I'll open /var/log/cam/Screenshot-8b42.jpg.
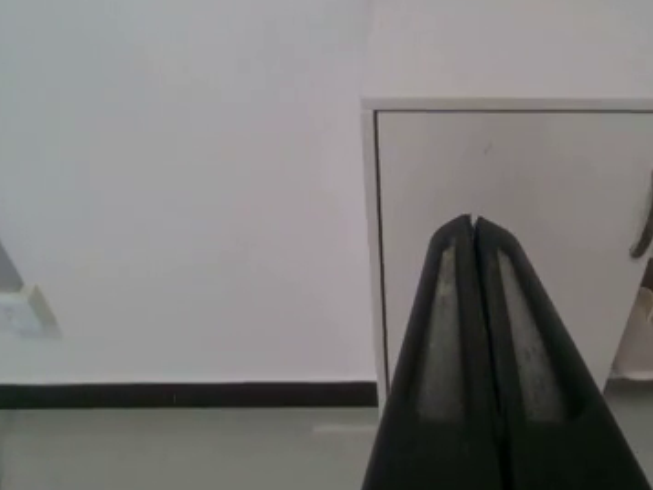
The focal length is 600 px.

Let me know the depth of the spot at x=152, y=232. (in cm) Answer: 81.5 centimeters.
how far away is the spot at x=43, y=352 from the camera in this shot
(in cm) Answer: 99.2 centimeters.
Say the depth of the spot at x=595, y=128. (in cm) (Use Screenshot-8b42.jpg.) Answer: 38.0 centimeters.
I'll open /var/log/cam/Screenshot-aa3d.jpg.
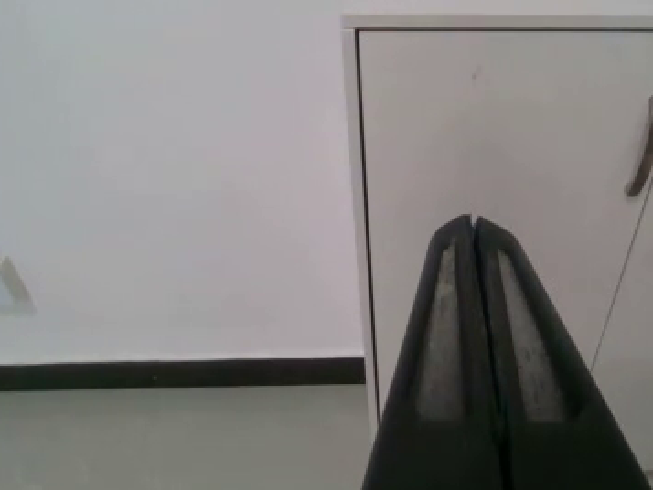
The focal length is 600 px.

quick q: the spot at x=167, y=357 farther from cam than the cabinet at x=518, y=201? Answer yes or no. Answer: Yes.
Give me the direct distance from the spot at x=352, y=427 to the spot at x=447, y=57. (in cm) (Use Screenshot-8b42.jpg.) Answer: 71.1 centimeters.
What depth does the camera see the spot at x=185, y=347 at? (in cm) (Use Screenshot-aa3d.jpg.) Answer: 96.2 centimeters.
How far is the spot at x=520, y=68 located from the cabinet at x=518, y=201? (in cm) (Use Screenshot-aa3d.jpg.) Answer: 10.7 centimeters.
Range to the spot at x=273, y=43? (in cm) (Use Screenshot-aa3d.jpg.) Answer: 64.5 centimeters.
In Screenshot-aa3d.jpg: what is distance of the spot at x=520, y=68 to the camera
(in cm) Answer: 37.3 centimeters.
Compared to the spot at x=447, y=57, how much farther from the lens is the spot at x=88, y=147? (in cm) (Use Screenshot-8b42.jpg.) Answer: 32.3 centimeters.
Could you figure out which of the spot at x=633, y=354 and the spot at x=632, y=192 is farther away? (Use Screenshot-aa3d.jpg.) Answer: The spot at x=633, y=354.
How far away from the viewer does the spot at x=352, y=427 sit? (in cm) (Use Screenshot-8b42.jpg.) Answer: 98.3 centimeters.
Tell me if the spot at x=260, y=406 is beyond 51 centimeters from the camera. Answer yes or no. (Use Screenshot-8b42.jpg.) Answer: Yes.
